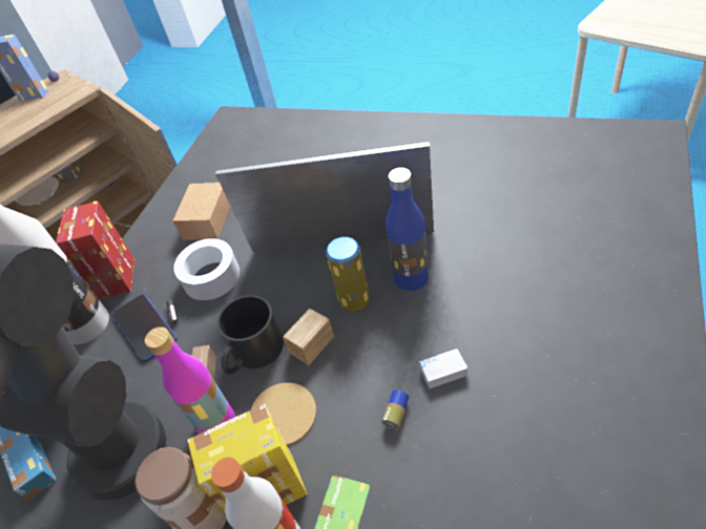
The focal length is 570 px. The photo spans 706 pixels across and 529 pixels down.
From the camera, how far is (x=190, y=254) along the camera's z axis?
1.060 metres

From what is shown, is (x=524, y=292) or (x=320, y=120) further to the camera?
(x=320, y=120)

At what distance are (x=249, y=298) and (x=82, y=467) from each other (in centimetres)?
34.6

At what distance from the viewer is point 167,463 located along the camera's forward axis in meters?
0.671

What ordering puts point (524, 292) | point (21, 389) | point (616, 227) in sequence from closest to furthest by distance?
1. point (21, 389)
2. point (524, 292)
3. point (616, 227)

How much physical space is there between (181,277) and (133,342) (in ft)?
0.458

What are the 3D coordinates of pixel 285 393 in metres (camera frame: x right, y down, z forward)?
(-0.105, 0.199, 0.881)

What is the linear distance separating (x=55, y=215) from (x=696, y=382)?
1706mm

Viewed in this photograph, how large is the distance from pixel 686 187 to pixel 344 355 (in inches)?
26.87

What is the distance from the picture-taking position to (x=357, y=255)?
88.2 centimetres

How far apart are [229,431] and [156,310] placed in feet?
1.388

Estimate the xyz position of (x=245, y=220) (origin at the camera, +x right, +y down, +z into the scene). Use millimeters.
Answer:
(-194, -78, 1018)

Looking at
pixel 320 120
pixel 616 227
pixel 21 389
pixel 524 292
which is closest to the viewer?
pixel 21 389

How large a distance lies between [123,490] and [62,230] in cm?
46.3

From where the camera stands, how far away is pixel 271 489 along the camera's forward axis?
25.15 inches

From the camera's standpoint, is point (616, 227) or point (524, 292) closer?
point (524, 292)

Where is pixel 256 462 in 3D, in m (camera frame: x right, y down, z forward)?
(-0.113, 0.231, 0.664)

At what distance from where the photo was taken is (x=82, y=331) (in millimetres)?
991

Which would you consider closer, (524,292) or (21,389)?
(21,389)

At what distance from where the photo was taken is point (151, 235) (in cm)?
118.1

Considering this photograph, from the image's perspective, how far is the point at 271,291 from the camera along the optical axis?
1029mm

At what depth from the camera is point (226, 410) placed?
0.831m

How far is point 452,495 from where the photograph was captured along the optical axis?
2.459ft
